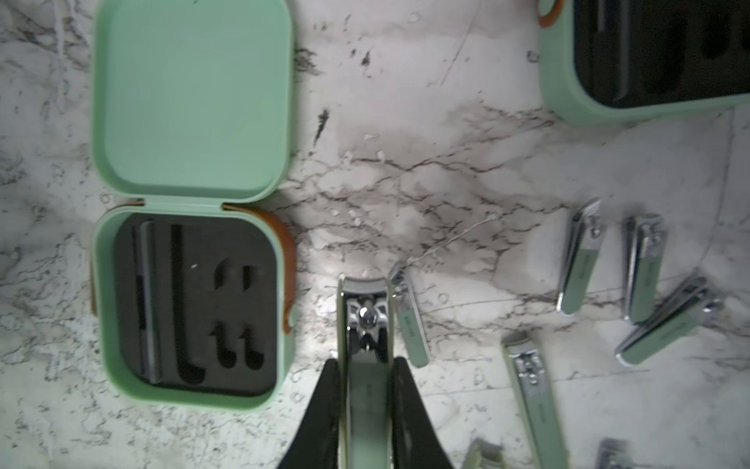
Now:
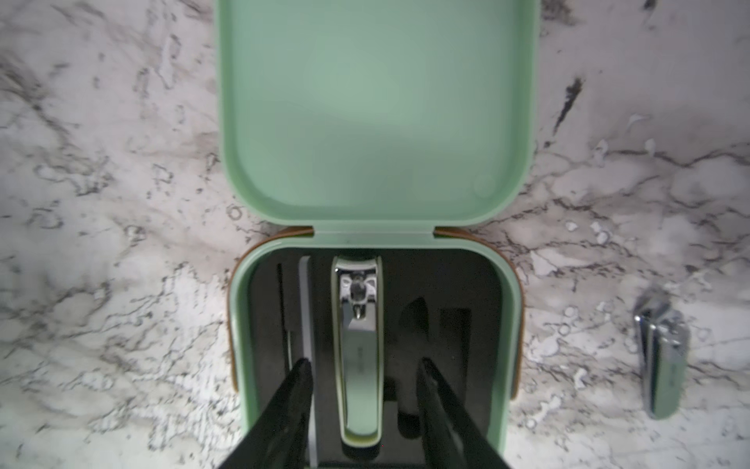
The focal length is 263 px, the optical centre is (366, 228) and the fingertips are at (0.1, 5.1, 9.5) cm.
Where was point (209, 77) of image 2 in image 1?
[86, 107]
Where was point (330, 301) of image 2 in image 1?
[165, 257]
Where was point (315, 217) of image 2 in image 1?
[153, 193]
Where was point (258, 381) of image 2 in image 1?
[119, 315]
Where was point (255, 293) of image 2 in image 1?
[117, 248]
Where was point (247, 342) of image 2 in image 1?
[109, 284]
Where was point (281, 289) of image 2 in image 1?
[135, 246]
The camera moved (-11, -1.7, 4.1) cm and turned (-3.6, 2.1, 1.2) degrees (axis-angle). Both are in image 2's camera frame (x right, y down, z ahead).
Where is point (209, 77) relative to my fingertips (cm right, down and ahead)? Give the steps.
Same point in image 1: (86, 107)
Lens distortion: small
Corrected for the turn = (86, 107) rotated by (3.6, -2.1, -1.2) degrees = (52, 87)
Parallax in x = 52 - 209 = -157 px
Pixels from centre = 52 - 366 = -314 px
Depth = (focal length · move right - pixels from centre · move ahead) / parallax = (263 · (-11) - (-314) · 4.1) / (-157) = (-2893 - (-1287.4)) / (-157) = -1605.6 / (-157) = 10.2 cm
Right of the camera ≈ -6.1 cm
Down from the camera ≈ -5.4 cm
From the fingertips = (right, down, depth) - fingertips = (-6.1, -5.4, 10.2) - (0.1, 5.1, 9.5) = (-6.2, -10.5, 0.7) cm
Would the fingertips close on that exact spot? no
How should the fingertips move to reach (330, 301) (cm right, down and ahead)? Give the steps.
Same point in image 1: (165, 257)
Lens distortion: small
Corrected for the turn = (165, 257) rotated by (3.6, -2.1, -1.2) degrees = (151, 245)
Parallax in x = 151 - 330 = -179 px
Pixels from centre = 151 - 366 = -215 px
Depth = (focal length · move right - pixels from centre · move ahead) / parallax = (263 · (-11) - (-215) · 4.1) / (-179) = (-2893 - (-881.5)) / (-179) = -2011.5 / (-179) = 11.2 cm
Right of the camera ≈ -1.5 cm
Down from the camera ≈ 2.9 cm
From the fingertips = (right, down, depth) - fingertips = (-1.5, 2.9, 11.2) - (0.1, 5.1, 9.5) = (-1.6, -2.2, 1.7) cm
Would the fingertips close on that exact spot? no
